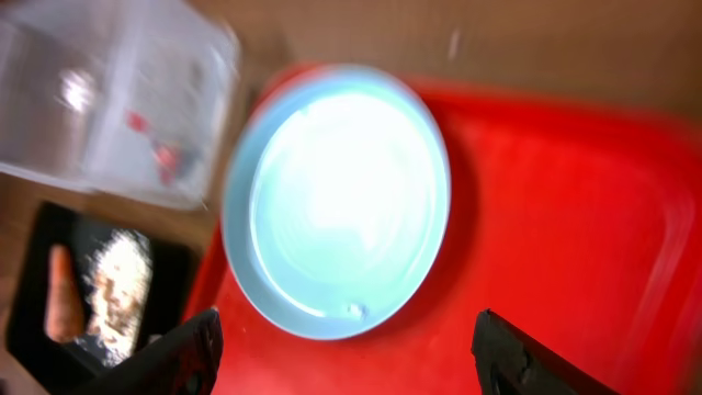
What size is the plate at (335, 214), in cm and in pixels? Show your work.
Physical span ≈ 18.5 cm
Edge pixels: (314, 339), (359, 67)
Span in the image = √((359 − 314)² + (339 − 67)²) = 276 px
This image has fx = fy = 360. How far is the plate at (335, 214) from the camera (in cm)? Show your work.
Depth = focal length × physical span ÷ span in the image = 360 × 18.5 ÷ 276 = 24.1 cm
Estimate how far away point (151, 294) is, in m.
0.31
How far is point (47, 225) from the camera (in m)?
0.45
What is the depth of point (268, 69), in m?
0.33
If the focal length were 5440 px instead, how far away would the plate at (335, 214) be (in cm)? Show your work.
Depth = focal length × physical span ÷ span in the image = 5440 × 18.5 ÷ 276 = 364.6 cm
